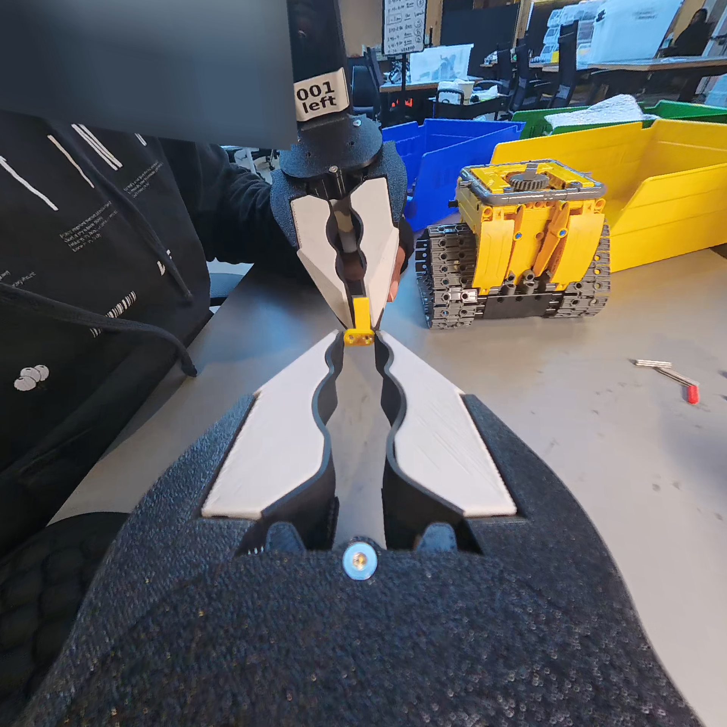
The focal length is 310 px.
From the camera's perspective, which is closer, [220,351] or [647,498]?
[647,498]

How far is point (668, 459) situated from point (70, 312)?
1.252 ft

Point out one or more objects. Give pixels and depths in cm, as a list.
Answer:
- tracked yellow model [519, 244]: 24.8 cm
- beam [358, 338]: 16.0 cm

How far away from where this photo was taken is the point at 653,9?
2591mm

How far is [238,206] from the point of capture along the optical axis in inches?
14.72

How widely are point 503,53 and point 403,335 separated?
5.84 meters

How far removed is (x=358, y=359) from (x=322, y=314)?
0.278ft

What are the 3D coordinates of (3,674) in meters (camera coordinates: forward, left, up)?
(0.123, 0.145, -0.125)

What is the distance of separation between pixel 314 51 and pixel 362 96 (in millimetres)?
4925

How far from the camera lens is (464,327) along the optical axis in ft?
0.97

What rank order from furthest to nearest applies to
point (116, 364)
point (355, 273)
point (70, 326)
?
point (355, 273)
point (116, 364)
point (70, 326)

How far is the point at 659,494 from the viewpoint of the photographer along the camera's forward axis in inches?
6.85

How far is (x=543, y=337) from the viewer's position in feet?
0.91

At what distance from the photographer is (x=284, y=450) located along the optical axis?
76 mm

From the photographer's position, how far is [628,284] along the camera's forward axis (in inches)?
12.94

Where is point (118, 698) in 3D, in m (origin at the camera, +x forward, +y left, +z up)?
(0.038, 0.031, -0.042)

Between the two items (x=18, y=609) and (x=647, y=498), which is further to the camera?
(x=647, y=498)

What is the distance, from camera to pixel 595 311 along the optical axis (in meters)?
0.27
